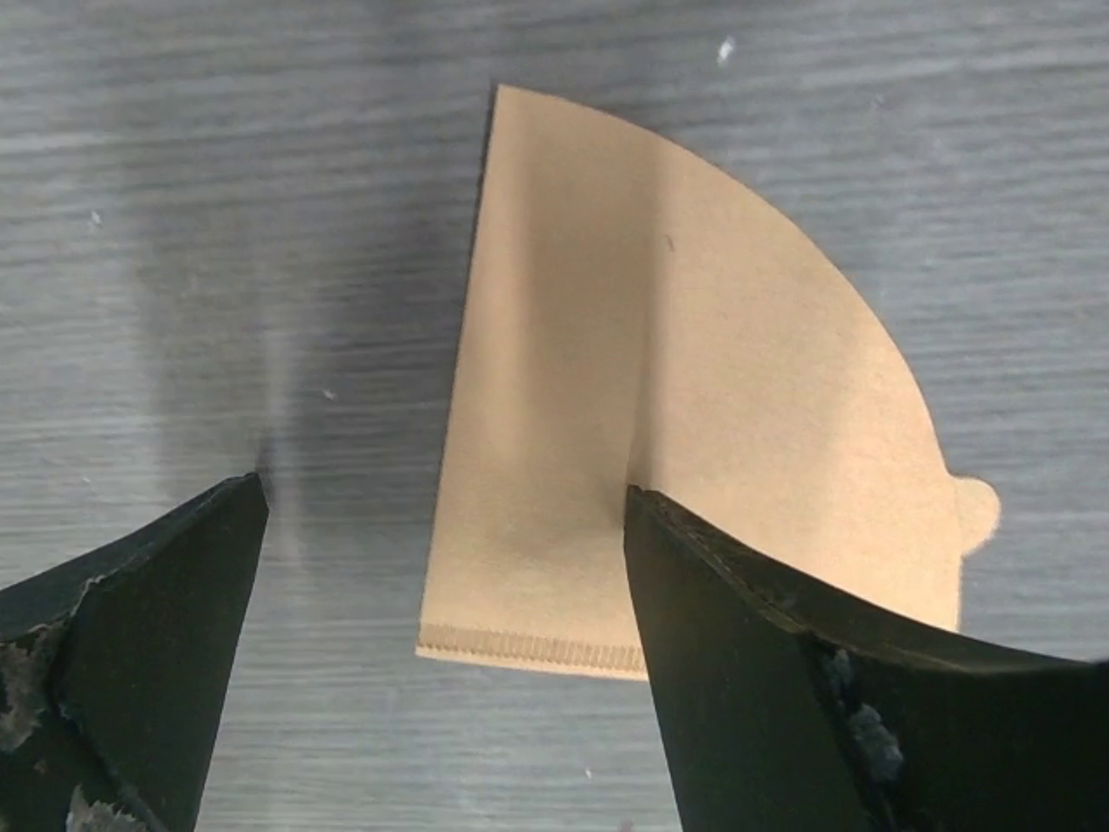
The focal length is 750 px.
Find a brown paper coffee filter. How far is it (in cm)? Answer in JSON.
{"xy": [681, 368], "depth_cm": 14.2}
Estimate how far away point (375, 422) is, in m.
0.149
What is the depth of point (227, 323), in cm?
14.3
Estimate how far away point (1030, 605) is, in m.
0.158
